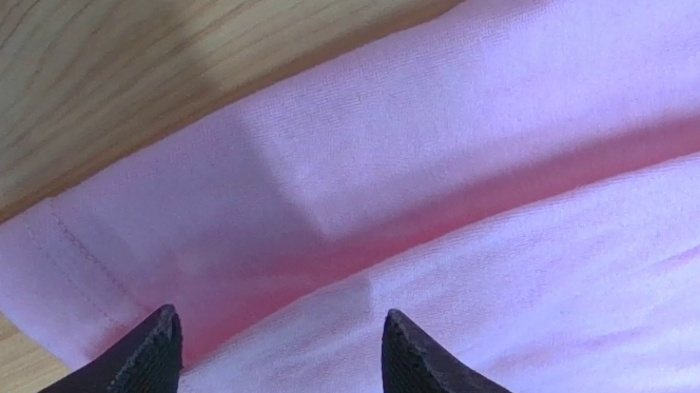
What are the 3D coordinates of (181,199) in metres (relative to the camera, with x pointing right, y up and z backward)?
(-0.038, -0.001, -0.149)

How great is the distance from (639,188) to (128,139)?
11.9cm

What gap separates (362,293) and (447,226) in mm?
26

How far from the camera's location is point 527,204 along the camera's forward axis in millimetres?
169

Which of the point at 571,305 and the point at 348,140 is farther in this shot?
the point at 571,305

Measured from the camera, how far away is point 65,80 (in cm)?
13.1

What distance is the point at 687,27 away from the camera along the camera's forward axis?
6.07 inches

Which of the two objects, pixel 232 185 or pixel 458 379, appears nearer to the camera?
pixel 458 379

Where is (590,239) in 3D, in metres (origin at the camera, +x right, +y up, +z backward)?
(0.059, -0.011, -0.176)

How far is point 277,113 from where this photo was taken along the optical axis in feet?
0.471

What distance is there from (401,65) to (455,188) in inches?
1.38

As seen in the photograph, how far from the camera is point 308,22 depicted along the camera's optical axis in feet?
0.448

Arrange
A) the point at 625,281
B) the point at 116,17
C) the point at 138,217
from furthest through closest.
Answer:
the point at 625,281
the point at 138,217
the point at 116,17

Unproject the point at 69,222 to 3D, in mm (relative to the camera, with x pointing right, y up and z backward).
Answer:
(-62, -6, -146)

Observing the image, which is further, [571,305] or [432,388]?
[571,305]

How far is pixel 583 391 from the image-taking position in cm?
21.1

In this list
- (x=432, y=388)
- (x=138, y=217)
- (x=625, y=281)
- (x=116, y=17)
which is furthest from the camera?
(x=625, y=281)

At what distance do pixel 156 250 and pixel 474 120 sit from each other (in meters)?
0.077

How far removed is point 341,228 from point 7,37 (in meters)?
0.082

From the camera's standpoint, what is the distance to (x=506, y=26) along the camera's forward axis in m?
0.143

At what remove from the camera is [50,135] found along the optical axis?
0.136m

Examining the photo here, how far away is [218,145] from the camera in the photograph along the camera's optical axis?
145mm

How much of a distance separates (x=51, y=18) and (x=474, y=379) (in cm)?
9.8
